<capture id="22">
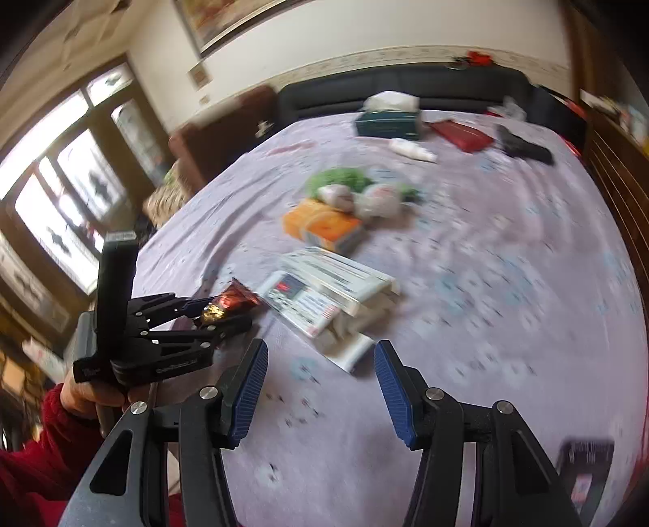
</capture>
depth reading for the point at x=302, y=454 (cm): 15.3
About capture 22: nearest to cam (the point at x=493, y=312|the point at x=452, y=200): point at x=493, y=312
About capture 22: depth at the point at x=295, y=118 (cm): 157.7
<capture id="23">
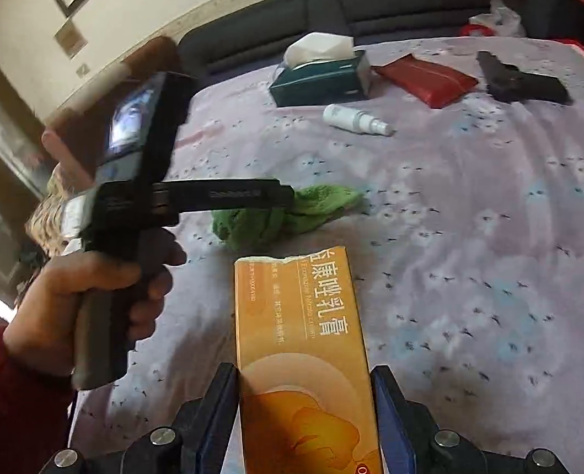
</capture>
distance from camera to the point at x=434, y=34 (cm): 107.2
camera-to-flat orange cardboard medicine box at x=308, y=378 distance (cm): 10.5
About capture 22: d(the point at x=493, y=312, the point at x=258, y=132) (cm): 198.3
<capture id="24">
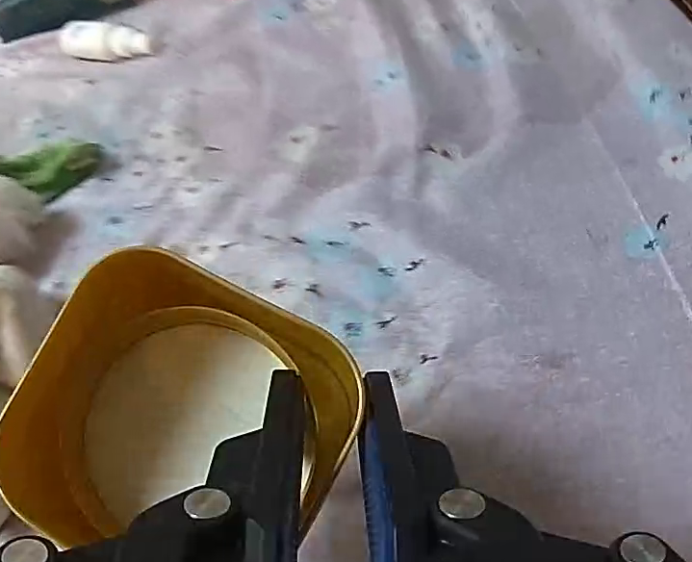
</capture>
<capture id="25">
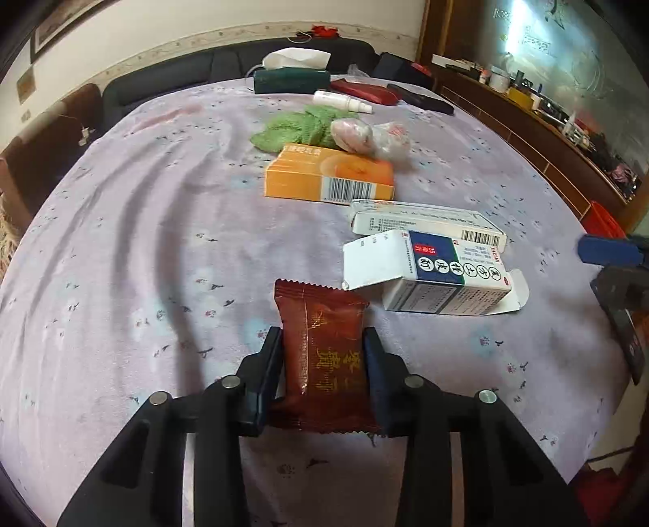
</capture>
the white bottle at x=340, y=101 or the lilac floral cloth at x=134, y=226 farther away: white bottle
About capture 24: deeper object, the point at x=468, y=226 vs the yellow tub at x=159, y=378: point at x=468, y=226
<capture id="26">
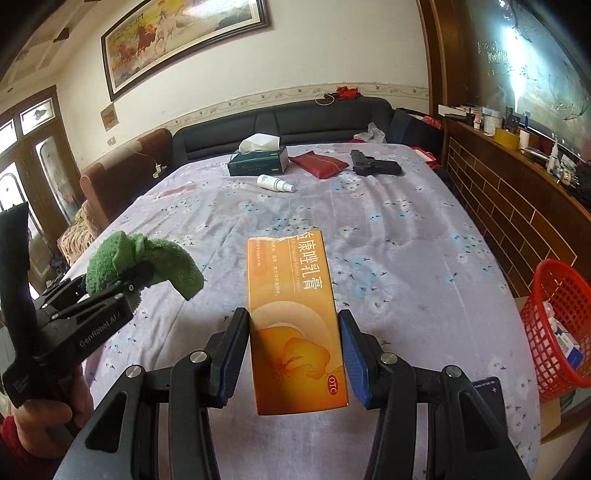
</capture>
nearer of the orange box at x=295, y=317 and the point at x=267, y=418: orange box at x=295, y=317
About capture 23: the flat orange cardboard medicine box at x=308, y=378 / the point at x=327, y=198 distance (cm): 23.1
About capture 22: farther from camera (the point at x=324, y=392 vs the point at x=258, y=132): point at x=258, y=132
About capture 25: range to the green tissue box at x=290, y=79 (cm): 35.4
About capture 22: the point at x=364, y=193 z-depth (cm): 27.3
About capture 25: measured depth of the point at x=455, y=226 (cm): 14.2
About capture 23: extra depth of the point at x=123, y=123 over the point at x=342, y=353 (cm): 9.8
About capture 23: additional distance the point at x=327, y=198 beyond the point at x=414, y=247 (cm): 6.2
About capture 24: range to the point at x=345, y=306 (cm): 21.8
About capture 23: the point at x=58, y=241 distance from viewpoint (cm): 216.5
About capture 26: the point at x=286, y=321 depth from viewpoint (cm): 11.1
